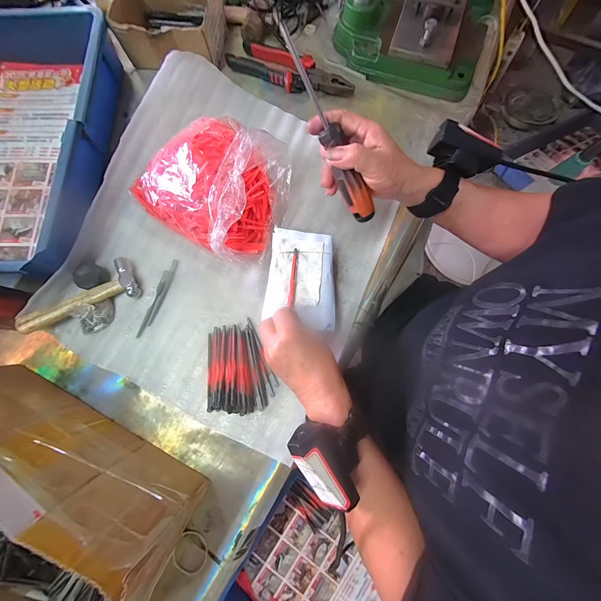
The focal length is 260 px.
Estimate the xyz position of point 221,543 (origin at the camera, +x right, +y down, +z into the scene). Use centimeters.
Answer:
(-9.6, 29.8, 32.1)

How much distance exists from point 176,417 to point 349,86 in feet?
1.899

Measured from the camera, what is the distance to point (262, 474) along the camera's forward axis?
334mm

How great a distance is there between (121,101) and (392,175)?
0.511 metres

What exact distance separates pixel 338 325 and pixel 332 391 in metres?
0.129

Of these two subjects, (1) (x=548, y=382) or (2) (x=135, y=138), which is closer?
(1) (x=548, y=382)

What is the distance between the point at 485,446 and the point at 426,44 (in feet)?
1.901

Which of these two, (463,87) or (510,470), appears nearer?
(510,470)

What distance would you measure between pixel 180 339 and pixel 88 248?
21.0cm

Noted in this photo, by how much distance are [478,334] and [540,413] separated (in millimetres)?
71

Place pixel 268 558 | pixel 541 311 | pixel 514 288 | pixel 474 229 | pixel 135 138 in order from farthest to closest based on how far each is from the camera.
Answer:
pixel 268 558
pixel 135 138
pixel 474 229
pixel 514 288
pixel 541 311

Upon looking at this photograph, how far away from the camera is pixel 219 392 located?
0.338 metres

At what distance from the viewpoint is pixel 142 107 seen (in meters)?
0.404

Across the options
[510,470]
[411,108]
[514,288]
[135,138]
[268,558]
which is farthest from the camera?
[268,558]

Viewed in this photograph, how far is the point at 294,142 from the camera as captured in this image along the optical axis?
43.5 centimetres

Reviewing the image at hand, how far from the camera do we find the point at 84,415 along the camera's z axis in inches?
13.01

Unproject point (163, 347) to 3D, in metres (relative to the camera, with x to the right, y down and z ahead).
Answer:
(-0.193, 0.066, 0.368)

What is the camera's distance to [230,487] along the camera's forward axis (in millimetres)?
334

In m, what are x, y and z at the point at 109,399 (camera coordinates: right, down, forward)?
(-0.260, 0.134, 0.356)

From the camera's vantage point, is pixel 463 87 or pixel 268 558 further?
pixel 268 558

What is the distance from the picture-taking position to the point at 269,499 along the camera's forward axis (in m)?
0.338

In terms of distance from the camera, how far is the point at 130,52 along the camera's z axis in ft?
1.491

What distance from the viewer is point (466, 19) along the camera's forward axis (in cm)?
45.0
